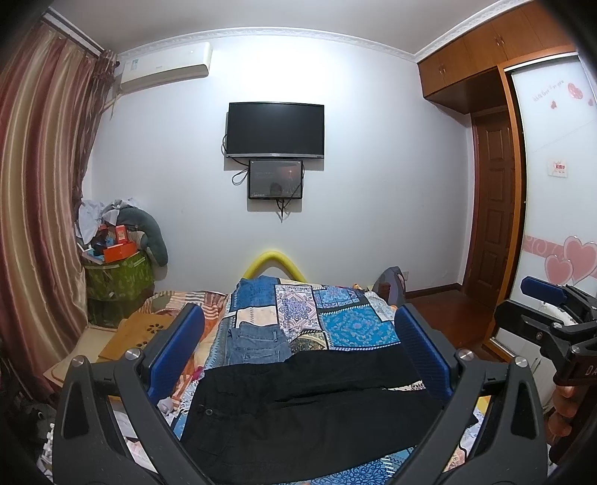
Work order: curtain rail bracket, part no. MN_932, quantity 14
### If you stretched a string from point column 176, row 243 straight to the bed at column 350, row 328, how long would it be? Reply in plain English.
The vector from point column 176, row 243 to the bed at column 350, row 328 has a length of 1.47 m.

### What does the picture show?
A bedroom with clothes spread on a patchwork-covered bed, seen from behind a gripper with blue pads.

### Need to know the nearer one: point column 120, row 238 or point column 184, row 174. Reply in plain English.
From the camera's viewpoint, the closer of point column 120, row 238 and point column 184, row 174 is point column 120, row 238.

### Work out how far point column 233, row 238 is from point column 318, row 137. Reply in plain English.
The estimated distance from point column 318, row 137 to point column 233, row 238 is 1.00 m.

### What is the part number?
The part number is MN_932.

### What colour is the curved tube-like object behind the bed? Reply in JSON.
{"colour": "yellow"}

### Determine the additional camera distance of the bed at column 350, row 328 over point column 286, row 419. Reply in plain English.
The depth offset of the bed at column 350, row 328 relative to point column 286, row 419 is 0.43 m.

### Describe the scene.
This is a bedroom seen through a wide-angle lens, with black pants and a small piece of denim clothing laid on a patchwork-covered bed. A screen and an air conditioner are mounted on the pale far wall, with striped curtains on the left and a wooden door and white panel with hearts on the right. Dark gripper parts with blue pads show in the foreground.

